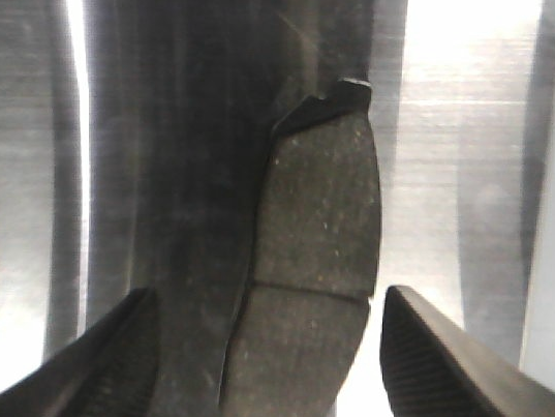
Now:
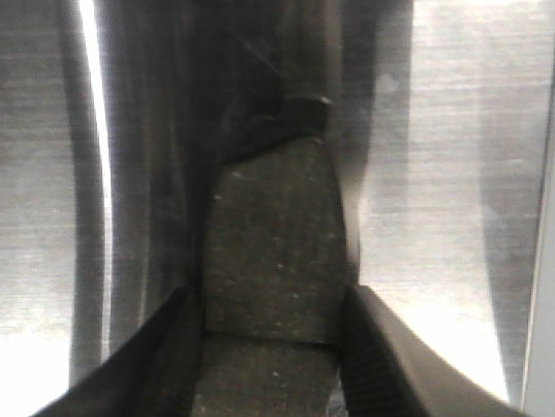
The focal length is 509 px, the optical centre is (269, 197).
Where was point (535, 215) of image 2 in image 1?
[532, 205]
